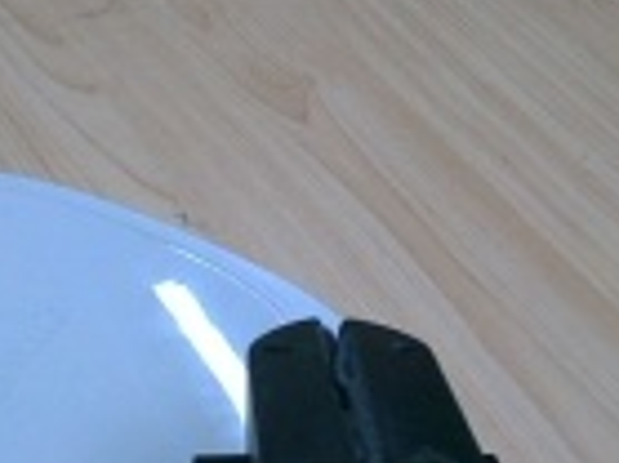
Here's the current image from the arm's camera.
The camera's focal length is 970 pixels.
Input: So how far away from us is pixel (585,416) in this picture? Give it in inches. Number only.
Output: 10.8
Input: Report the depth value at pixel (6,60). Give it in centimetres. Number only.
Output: 36.5
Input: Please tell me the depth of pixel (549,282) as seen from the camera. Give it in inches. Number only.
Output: 12.3
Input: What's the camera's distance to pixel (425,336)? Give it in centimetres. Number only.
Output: 29.0
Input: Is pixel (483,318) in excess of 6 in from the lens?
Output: yes
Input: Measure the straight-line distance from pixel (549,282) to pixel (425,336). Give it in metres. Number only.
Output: 0.050
